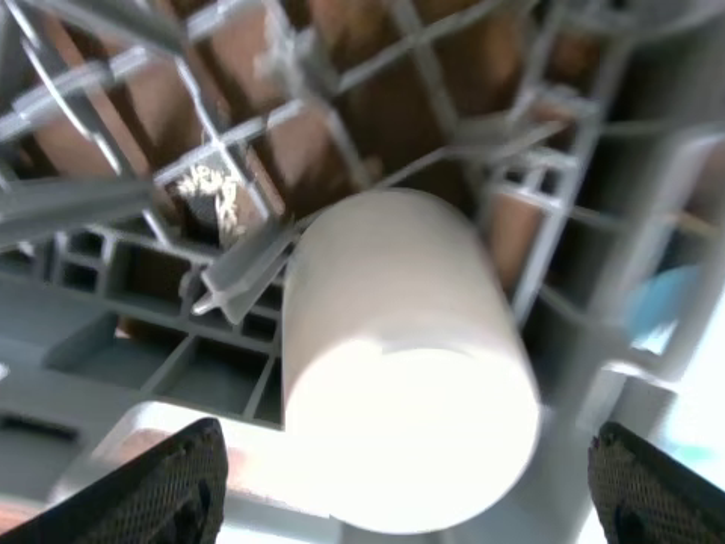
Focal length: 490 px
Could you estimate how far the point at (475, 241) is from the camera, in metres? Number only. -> 0.164
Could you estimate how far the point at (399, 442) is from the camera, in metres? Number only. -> 0.105
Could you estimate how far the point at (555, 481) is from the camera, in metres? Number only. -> 0.136
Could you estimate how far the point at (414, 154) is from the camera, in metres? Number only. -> 0.182
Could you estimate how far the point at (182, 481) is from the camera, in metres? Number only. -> 0.081
